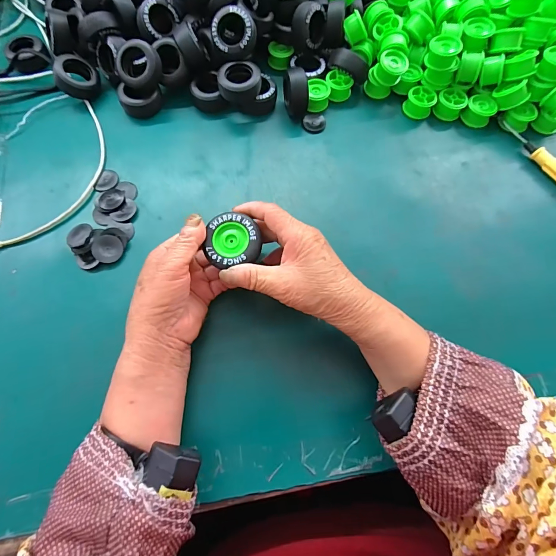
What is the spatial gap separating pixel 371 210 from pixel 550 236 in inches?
7.50

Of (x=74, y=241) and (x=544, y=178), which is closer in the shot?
(x=74, y=241)

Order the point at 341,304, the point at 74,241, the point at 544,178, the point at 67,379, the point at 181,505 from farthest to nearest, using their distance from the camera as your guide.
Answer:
1. the point at 544,178
2. the point at 74,241
3. the point at 67,379
4. the point at 341,304
5. the point at 181,505

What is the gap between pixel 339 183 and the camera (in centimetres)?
38.8

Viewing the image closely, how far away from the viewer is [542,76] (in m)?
0.396

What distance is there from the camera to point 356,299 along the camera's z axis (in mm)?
263

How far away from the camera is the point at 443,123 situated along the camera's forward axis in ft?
1.410

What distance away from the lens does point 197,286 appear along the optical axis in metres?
0.306

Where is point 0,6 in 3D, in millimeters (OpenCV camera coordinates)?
(-405, -396, 464)

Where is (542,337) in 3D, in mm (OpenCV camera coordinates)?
(247, 55, 340)

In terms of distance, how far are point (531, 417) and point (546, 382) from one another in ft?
0.420

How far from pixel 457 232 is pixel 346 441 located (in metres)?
0.243

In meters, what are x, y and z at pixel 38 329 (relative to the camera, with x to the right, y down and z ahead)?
(-0.227, 0.048, 0.313)

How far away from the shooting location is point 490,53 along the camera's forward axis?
40.7cm

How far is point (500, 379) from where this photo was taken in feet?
0.785

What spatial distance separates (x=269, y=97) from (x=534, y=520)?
438 mm

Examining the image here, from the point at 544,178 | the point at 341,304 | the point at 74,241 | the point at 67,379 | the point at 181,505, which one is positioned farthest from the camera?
the point at 544,178

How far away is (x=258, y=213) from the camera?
0.934 ft

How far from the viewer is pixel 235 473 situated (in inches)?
11.04

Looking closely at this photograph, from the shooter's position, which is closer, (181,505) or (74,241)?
(181,505)

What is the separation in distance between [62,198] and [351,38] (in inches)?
15.22

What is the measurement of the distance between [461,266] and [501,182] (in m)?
0.122

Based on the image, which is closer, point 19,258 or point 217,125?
point 19,258
